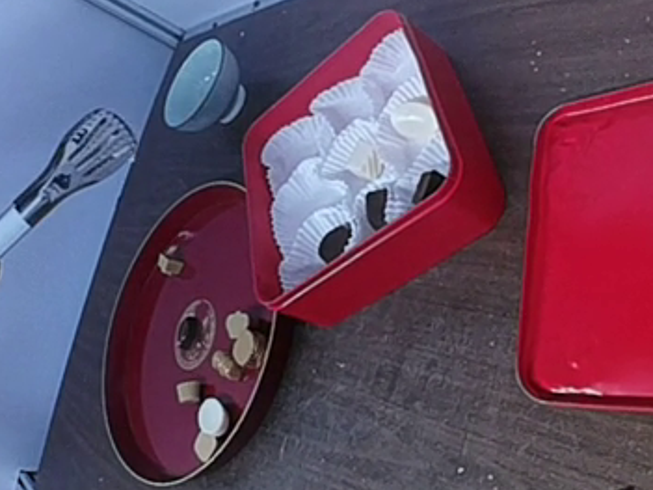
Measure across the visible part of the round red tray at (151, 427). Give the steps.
Physical span ≈ 29.9 cm
Opposite edges: (169, 485), (229, 184)
Span in pixels = √((229 − 169)² + (485 − 184)²) = 307 px
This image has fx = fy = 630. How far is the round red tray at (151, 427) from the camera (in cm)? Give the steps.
Distance from the camera = focal length × physical span ÷ span in pixels = 630 × 29.9 ÷ 307 = 61.4 cm
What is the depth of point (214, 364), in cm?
54.1
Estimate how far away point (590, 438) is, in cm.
29.8
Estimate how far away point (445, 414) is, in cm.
37.3
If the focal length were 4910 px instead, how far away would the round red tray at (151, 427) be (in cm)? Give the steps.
Distance from the camera = focal length × physical span ÷ span in pixels = 4910 × 29.9 ÷ 307 = 478.2 cm
